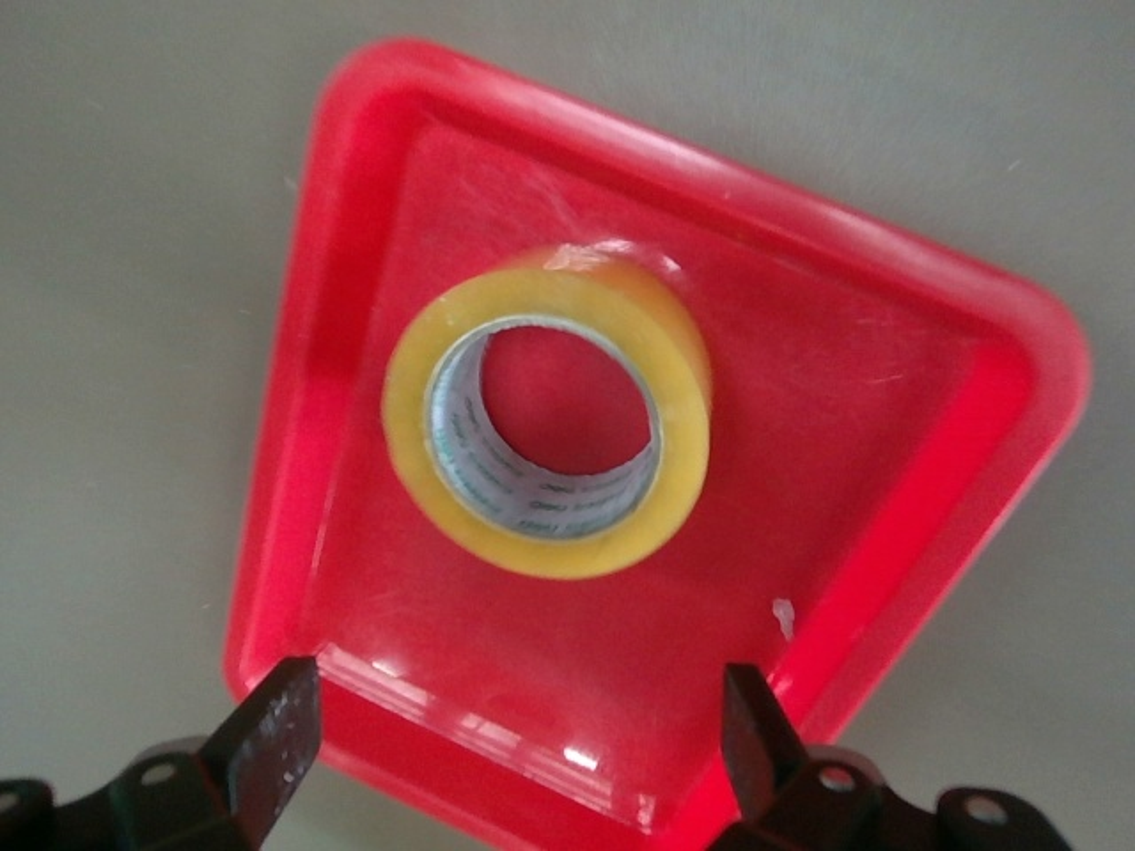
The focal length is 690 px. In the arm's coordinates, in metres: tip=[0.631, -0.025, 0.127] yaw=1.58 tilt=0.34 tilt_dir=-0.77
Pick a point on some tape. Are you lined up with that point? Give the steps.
Tape: at (538, 522)
Going straight down, the gripper lands at: (602, 500)
Offset right in the image ≈ -0.024 m
Offset up in the image ≈ -0.009 m
Image right, in the arm's axes = (cos(yaw), sin(yaw)) = (cos(1.58), sin(1.58)) = (-0.009, 1.000)
Image up, in the arm's axes = (-sin(yaw), cos(yaw)) = (-1.000, -0.009)
Move = offset right × image right + offset up × image up = -0.024 × (-0.009, 1.000) + (-0.009) × (-1.000, -0.009) = (0.009, -0.024) m
New position = tip + move = (0.631, -0.025) + (0.009, -0.024) = (0.640, -0.049) m
Length of the move = √(0.009² + (-0.024)²) = 0.026 m
Lined up (within 0.02 m)? 0.026 ≥ 0.02, so no
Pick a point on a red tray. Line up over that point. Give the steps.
Red tray: at (900, 382)
Going straight down, the gripper lands at: (602, 500)
Offset right in the image ≈ 0.101 m
Offset up in the image ≈ 0.042 m
Image right, in the arm's axes = (cos(yaw), sin(yaw)) = (cos(1.58), sin(1.58)) = (-0.009, 1.000)
Image up, in the arm's axes = (-sin(yaw), cos(yaw)) = (-1.000, -0.009)
Move = offset right × image right + offset up × image up = 0.101 × (-0.009, 1.000) + 0.042 × (-1.000, -0.009) = (-0.043, 0.101) m
New position = tip + move = (0.631, -0.025) + (-0.043, 0.101) = (0.588, 0.076) m
Length of the move = √((-0.043)² + 0.101²) = 0.110 m
Lined up already (within 0.02 m)? 0.110 ≥ 0.02, so no
